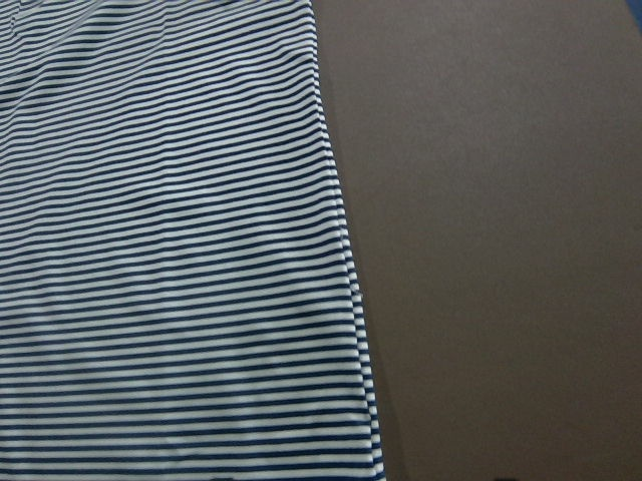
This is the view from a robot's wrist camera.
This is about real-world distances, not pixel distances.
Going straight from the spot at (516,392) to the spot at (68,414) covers 25 centimetres.
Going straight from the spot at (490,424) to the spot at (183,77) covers 28 centimetres.
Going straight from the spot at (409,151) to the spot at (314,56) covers 9 centimetres.
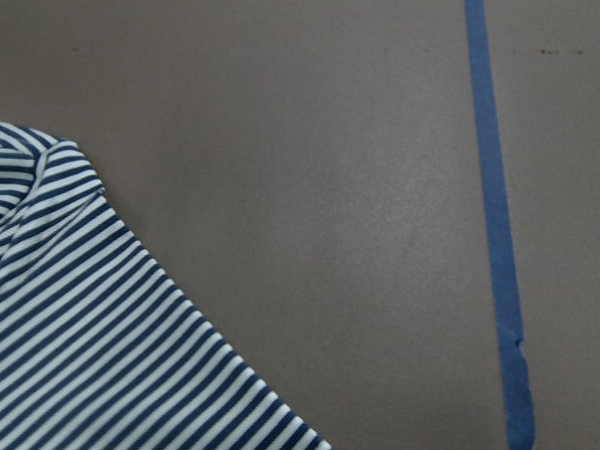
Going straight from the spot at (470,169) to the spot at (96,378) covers 18 centimetres.
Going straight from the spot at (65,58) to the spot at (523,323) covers 26 centimetres.
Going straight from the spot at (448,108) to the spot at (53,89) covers 20 centimetres.
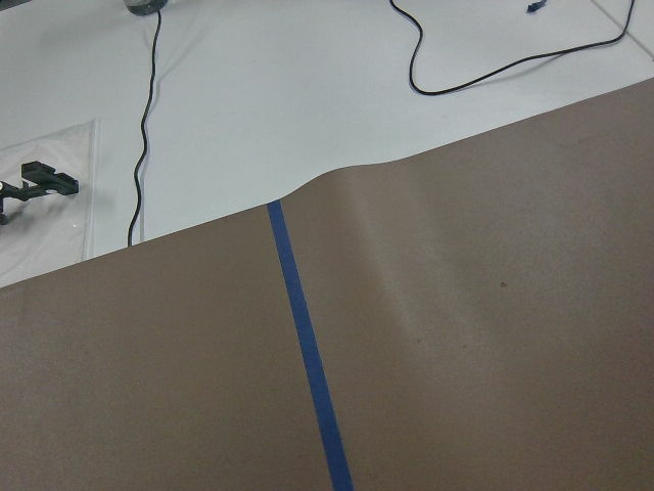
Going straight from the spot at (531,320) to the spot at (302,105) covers 38 centimetres.
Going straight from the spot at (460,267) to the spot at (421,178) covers 7 centimetres.
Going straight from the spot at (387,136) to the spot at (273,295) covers 27 centimetres.
